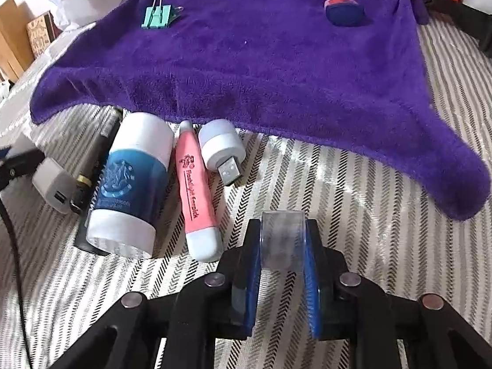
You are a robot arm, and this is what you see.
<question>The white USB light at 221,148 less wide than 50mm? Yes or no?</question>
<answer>Yes</answer>
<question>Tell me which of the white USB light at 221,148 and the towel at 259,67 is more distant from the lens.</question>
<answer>The towel</answer>
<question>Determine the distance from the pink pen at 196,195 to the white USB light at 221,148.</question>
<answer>About 27mm</answer>
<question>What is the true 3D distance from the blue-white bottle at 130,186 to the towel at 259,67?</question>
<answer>About 129mm</answer>
